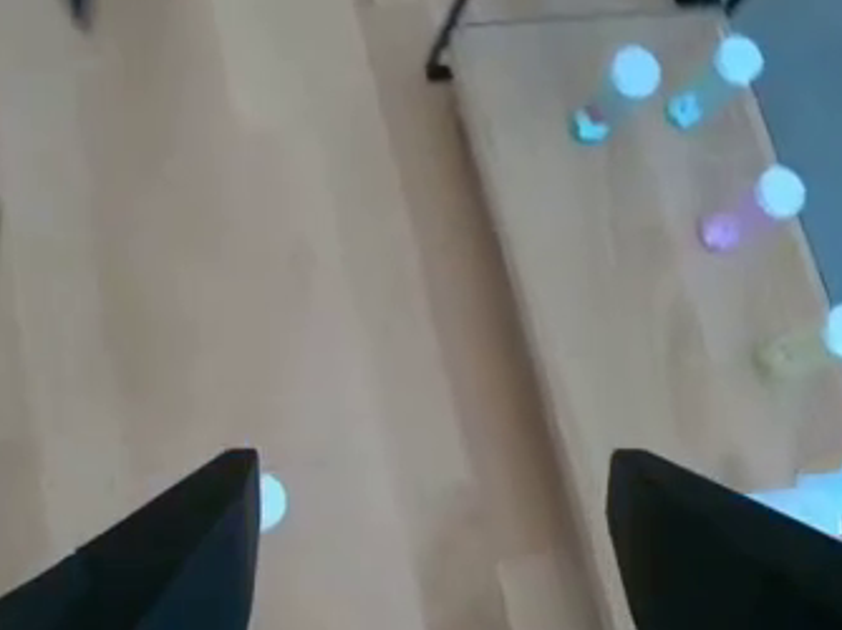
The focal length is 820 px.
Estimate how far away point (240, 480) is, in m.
0.098
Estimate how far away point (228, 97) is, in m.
0.507
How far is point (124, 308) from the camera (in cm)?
46.1
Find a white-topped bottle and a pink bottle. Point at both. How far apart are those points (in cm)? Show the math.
White-topped bottle: pixel (734, 69), depth ≈ 45.1 cm
Pink bottle: pixel (775, 200), depth ≈ 43.2 cm
Offset across the image ≈ 7.7 cm
Depth offset = 45.1 - 43.2 = 1.9 cm
Straight-line distance = sqrt(offset across the image^2 + depth offset^2) = sqrt(7.7^2 + 1.9^2) = 7.9 cm
